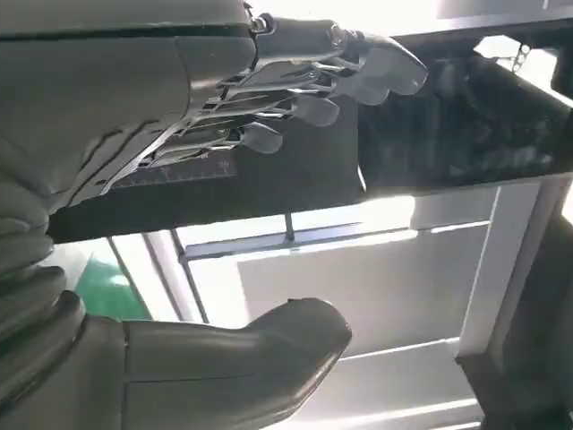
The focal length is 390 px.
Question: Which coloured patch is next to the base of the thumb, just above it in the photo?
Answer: A green patch

Question: i need the depth for the spot at pixel x=548, y=133
In centimetres, please. Number only.
Answer: 34.4

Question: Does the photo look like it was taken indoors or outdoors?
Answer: Indoors

Question: i need the depth for the spot at pixel x=534, y=67
In centimetres, please. Number only.
Answer: 30.6

Question: From this vantage point, how far off is the spot at pixel x=508, y=64 (centimetres)? Number only.
Answer: 30.2

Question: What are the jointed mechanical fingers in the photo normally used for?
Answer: Gripping and holding things

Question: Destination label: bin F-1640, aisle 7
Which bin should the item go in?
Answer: F-1640

Question: For this image, determine the depth of the point at x=484, y=125. In centimetres, please. Number only.
Answer: 33.2

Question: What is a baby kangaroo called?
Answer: A joey

